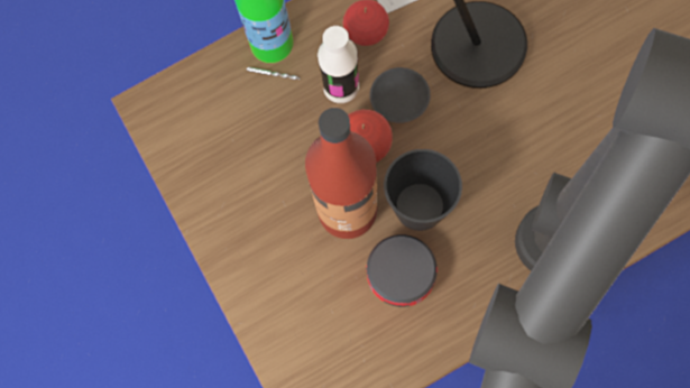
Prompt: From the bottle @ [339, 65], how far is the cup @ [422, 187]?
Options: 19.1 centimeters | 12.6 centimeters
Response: 19.1 centimeters

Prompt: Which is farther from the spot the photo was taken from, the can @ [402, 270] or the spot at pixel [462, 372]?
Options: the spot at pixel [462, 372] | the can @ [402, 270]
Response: the spot at pixel [462, 372]

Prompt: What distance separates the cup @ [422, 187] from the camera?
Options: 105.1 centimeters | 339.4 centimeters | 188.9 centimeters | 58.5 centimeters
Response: 105.1 centimeters

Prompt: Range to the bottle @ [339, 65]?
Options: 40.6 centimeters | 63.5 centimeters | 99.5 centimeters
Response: 99.5 centimeters

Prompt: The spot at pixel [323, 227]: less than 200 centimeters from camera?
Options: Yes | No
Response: Yes

